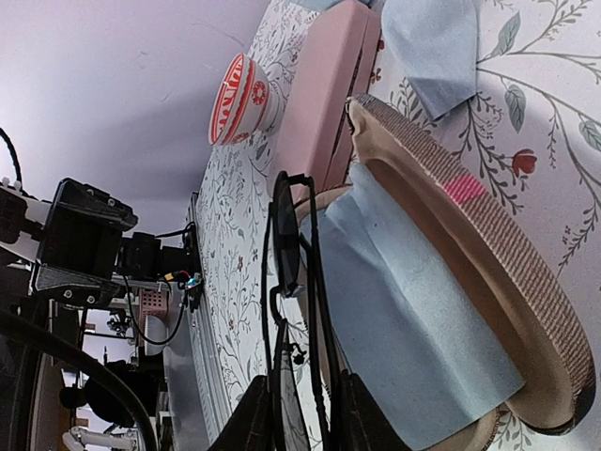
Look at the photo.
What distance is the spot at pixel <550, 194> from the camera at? 9.7 cm
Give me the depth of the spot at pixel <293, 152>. 22.4 cm
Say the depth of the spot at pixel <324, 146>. 20.3 cm
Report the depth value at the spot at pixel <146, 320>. 80.5 cm
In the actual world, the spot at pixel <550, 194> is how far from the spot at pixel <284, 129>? 19.6 cm
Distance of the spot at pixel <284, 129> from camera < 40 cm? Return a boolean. True
